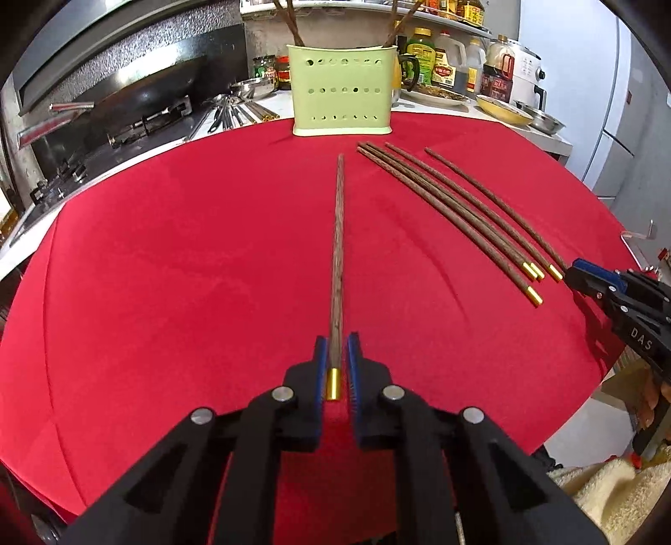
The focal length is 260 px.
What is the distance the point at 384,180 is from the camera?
0.23 m

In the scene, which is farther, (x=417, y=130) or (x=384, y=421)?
(x=417, y=130)

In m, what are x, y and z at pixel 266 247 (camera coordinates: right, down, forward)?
(-0.048, -0.025, 0.178)

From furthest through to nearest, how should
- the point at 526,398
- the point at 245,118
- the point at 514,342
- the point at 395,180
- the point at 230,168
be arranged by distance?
the point at 245,118 > the point at 230,168 > the point at 395,180 > the point at 514,342 > the point at 526,398

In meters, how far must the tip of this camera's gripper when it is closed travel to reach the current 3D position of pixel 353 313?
0.03

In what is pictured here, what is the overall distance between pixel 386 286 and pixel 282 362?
0.08m

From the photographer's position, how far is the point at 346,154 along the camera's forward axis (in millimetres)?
269

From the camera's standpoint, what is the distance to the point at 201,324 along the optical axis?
0.14 meters

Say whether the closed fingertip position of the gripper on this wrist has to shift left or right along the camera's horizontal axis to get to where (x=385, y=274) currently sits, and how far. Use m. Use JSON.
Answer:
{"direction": "right", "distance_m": 0.032}

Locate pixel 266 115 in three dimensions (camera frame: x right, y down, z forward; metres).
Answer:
(-0.128, -0.316, 0.402)

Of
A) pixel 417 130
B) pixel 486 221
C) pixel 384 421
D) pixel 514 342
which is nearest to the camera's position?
pixel 384 421

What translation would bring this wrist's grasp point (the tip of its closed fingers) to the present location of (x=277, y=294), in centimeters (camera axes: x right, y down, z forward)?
(-3.5, -2.8, 2.3)

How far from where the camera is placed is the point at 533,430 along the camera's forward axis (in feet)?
0.31

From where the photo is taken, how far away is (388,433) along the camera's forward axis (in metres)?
0.07

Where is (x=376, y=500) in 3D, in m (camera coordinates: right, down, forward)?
(0.019, 0.098, 0.084)

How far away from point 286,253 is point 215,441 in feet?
0.44

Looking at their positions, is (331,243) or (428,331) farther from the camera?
(331,243)

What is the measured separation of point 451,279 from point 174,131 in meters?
0.57

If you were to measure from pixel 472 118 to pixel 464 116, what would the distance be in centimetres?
3.6

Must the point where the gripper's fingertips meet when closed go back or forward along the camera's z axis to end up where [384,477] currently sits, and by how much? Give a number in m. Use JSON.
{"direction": "back", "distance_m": 0.040}

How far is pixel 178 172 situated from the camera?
269 millimetres

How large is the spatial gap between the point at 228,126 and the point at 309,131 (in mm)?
189

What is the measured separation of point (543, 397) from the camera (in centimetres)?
10.4

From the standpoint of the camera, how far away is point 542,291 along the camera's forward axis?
0.493 ft

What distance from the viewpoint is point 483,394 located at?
11.2 cm

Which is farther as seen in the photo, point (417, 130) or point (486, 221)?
point (417, 130)

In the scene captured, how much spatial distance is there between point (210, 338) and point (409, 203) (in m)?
0.18
